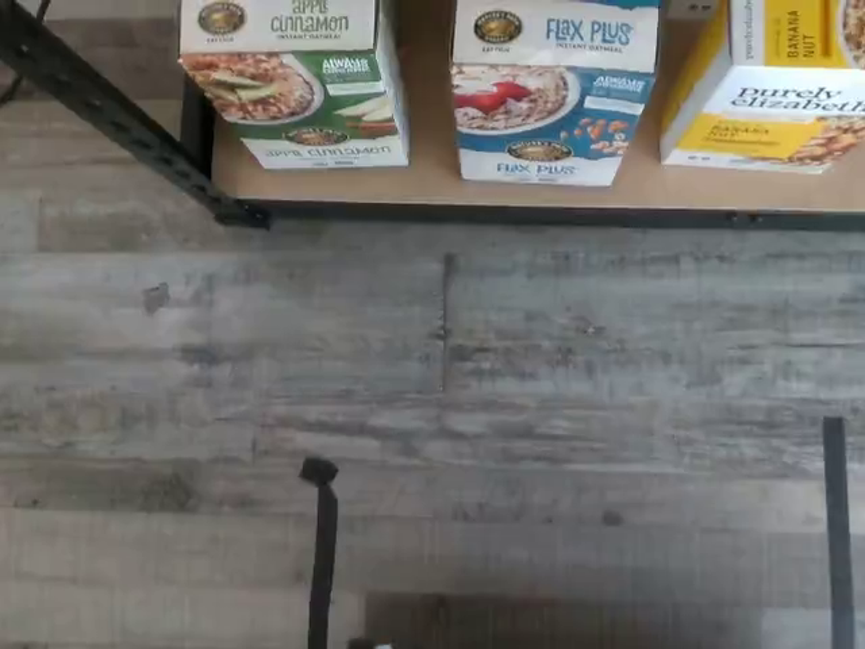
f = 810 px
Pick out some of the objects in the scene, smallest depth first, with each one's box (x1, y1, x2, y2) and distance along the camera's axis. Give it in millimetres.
1. metal shelf rack: [0, 0, 865, 231]; 435 mm
2. yellow and white box: [661, 0, 865, 173]; 512 mm
3. blue oatmeal box: [451, 0, 658, 187]; 523 mm
4. green oatmeal box: [180, 0, 408, 169]; 534 mm
5. black tape strip: [823, 418, 856, 649]; 729 mm
6. black tape strip: [300, 458, 338, 649]; 761 mm

